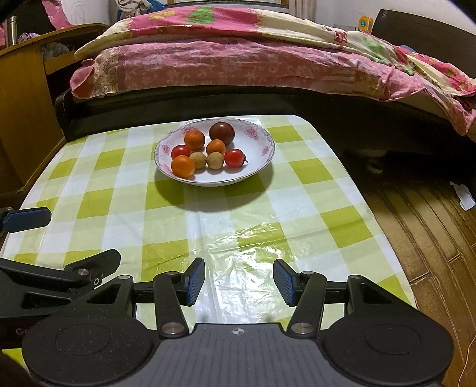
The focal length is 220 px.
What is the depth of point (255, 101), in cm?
42.1
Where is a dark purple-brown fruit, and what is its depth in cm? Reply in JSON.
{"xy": [222, 133], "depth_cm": 33.3}
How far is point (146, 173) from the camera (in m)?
0.317
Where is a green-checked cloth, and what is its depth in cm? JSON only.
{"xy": [104, 202], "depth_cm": 27.1}
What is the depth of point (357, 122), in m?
0.486
